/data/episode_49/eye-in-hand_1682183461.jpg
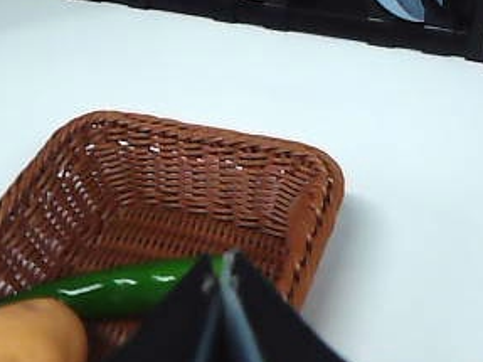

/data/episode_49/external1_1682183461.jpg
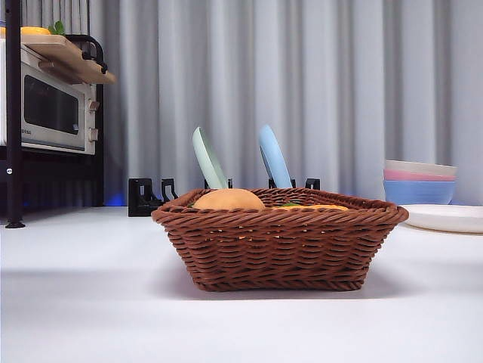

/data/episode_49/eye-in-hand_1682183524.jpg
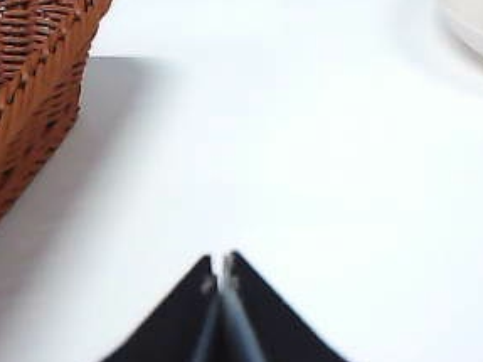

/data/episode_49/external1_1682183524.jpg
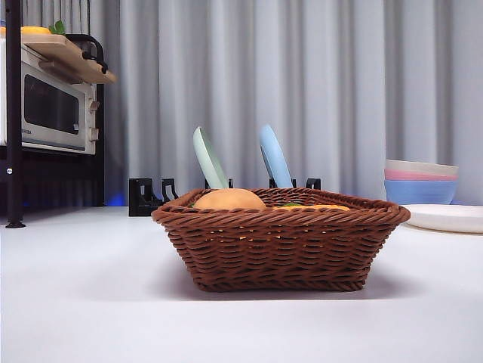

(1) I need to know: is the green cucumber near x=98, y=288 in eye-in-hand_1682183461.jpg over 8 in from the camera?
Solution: yes
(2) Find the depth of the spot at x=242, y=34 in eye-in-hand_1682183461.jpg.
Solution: About 25.8 in.
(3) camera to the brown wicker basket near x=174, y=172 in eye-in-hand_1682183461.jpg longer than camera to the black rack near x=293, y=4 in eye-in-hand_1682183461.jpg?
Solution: no
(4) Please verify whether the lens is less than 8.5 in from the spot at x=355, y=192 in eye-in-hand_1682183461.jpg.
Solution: no
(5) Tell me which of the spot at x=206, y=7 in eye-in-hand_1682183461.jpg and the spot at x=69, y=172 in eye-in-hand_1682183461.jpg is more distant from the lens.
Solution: My answer is the spot at x=206, y=7 in eye-in-hand_1682183461.jpg.
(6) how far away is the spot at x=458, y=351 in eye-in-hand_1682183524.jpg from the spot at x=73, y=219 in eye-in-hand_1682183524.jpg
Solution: Straight line: 6.5 in.
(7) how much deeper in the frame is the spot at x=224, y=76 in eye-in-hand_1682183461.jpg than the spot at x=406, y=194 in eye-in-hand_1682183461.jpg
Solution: Around 4.2 in deeper.
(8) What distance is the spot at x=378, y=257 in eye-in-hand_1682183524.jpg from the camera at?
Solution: Looks like 11.3 in.
